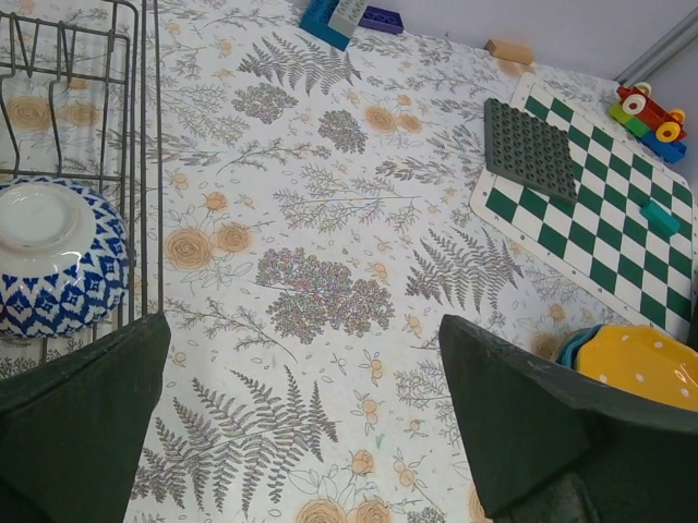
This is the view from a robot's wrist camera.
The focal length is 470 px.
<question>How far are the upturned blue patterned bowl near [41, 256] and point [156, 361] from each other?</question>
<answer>About 18.2 centimetres.</answer>
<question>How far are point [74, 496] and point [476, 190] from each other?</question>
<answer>About 53.2 centimetres.</answer>
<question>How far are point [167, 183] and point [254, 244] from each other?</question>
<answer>About 9.4 centimetres.</answer>
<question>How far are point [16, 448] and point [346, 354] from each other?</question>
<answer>About 33.8 centimetres.</answer>
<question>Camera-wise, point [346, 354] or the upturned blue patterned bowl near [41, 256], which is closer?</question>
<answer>The upturned blue patterned bowl near [41, 256].</answer>
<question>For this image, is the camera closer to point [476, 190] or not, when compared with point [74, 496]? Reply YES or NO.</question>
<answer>NO.</answer>
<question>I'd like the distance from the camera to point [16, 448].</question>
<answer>About 6.8 centimetres.</answer>
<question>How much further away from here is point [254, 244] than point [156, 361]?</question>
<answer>About 27.5 centimetres.</answer>
